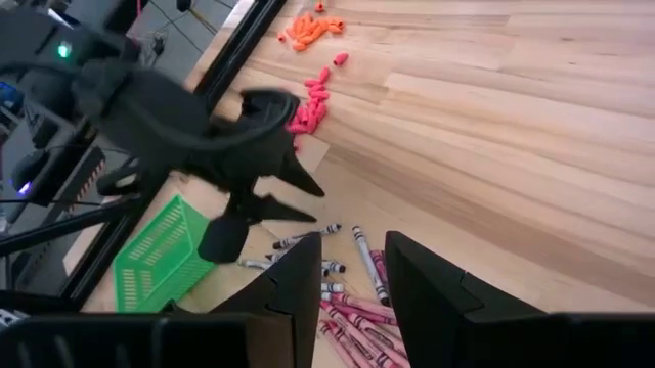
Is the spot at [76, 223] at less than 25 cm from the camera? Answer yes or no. no
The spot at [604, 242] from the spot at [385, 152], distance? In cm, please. Roughly 20.8 cm in a straight line.
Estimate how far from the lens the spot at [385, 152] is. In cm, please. Looks like 37.6 cm.
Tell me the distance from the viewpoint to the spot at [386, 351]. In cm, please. Approximately 28.2 cm.
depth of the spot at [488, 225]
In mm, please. That's 288 mm.
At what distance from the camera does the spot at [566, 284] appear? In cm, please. I'd say 24.3 cm.
